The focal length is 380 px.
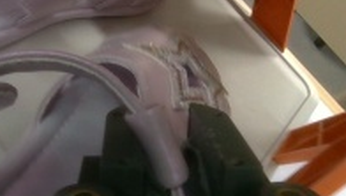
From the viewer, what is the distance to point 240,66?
11.01 inches

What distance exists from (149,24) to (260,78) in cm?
9.4

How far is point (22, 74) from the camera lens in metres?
0.16

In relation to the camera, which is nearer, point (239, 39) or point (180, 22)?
point (180, 22)

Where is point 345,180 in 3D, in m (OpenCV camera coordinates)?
(0.060, 0.029, 0.141)

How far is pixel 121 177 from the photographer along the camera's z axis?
0.08 meters

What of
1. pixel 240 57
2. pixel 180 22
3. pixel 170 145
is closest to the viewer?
pixel 170 145

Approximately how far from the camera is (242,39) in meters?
0.30

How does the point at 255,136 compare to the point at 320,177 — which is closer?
the point at 320,177

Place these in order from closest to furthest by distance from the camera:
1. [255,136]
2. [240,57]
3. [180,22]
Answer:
[255,136], [180,22], [240,57]

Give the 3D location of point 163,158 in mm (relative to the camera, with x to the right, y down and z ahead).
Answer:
(-2, 14, 88)

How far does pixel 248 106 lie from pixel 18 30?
15.3 centimetres

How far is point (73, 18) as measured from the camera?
0.20 meters

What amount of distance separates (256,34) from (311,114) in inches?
3.00

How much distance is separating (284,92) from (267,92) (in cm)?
2.2

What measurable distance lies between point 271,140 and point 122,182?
18.5 centimetres

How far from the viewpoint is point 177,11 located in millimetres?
271

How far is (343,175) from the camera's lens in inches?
5.54

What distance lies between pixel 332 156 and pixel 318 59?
2.13 metres

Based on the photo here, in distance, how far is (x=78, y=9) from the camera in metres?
0.19

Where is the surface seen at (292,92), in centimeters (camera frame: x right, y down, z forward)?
(8.8, -0.4, 30.0)

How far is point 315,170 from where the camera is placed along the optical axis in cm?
15.4
